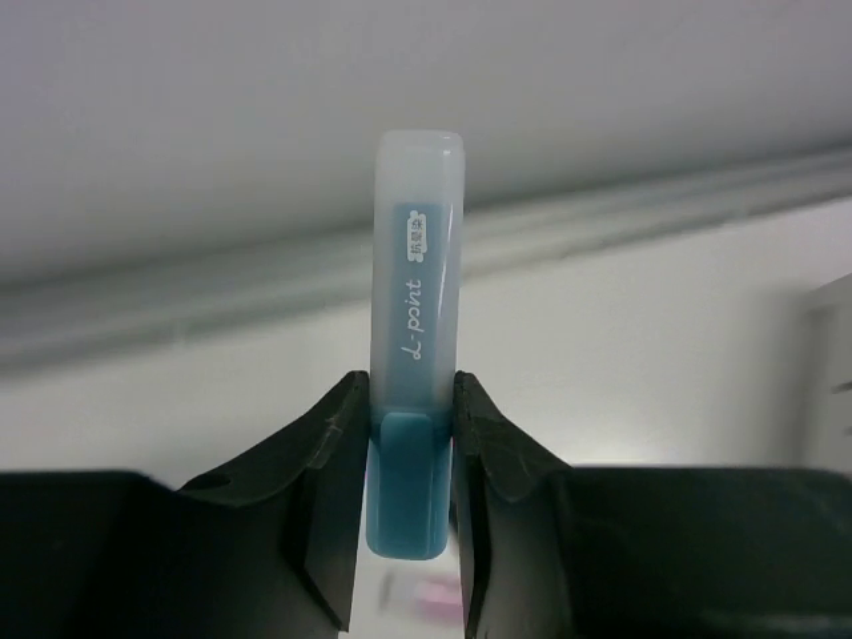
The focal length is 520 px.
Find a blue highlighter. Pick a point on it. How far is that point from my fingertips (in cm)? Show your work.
Where the fingertips would meet: pixel (409, 383), depth ≈ 14.9 cm
Blue highlighter: pixel (418, 163), depth ≈ 12.6 cm
Forward = object depth − fingertip depth = 12.6 − 14.9 = -2.3 cm
Right of the fingertips ≈ 0.3 cm
Down from the fingertips ≈ -5.6 cm
Straight-line distance = √(forward² + right² + down²) = √((-2.3)² + 0.3² + (-5.6)²) = 6.1 cm
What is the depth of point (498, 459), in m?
0.084
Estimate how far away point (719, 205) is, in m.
0.426
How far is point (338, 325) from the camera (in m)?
0.333
